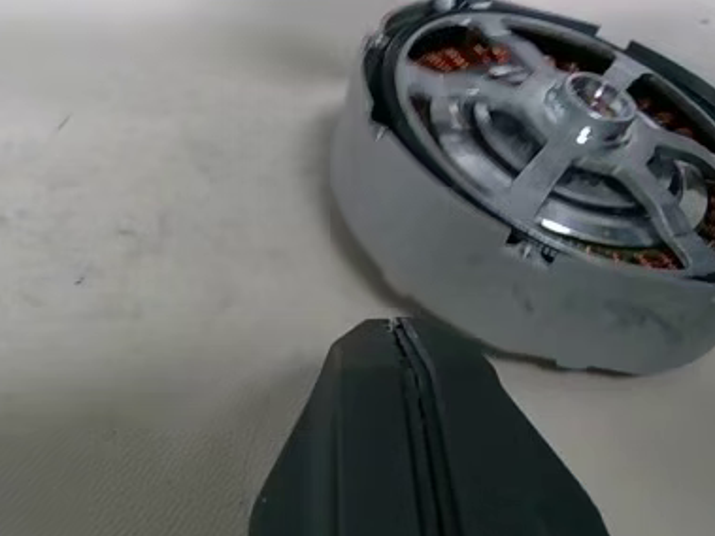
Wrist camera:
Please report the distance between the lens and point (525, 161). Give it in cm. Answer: 13.4
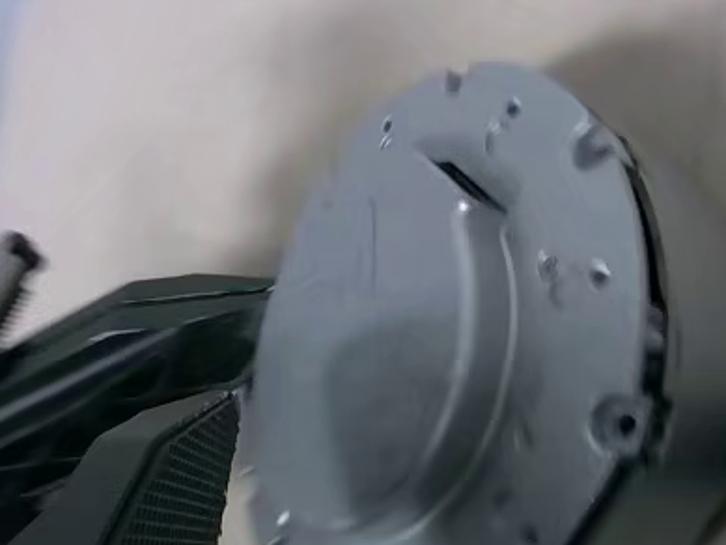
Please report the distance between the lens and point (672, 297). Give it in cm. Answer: 7.7
